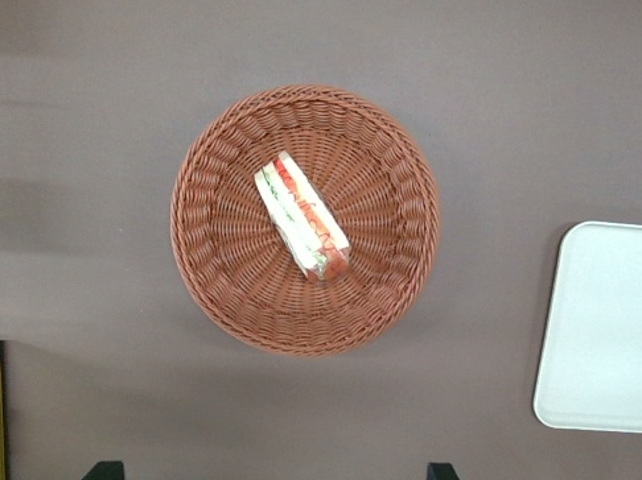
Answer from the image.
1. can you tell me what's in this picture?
a wrapped sandwich sits in a round brown wicker basket on a grey surface, with part of a white tray off to the right.
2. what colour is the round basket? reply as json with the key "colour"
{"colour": "brown"}
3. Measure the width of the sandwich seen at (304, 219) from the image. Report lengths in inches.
Around 2.2 in across.
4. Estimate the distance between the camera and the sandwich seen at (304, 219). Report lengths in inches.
About 20.3 in.
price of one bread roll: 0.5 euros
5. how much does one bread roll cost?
0.5 euros
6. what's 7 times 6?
42
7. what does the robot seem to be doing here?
moving a sandwich between basket and tray
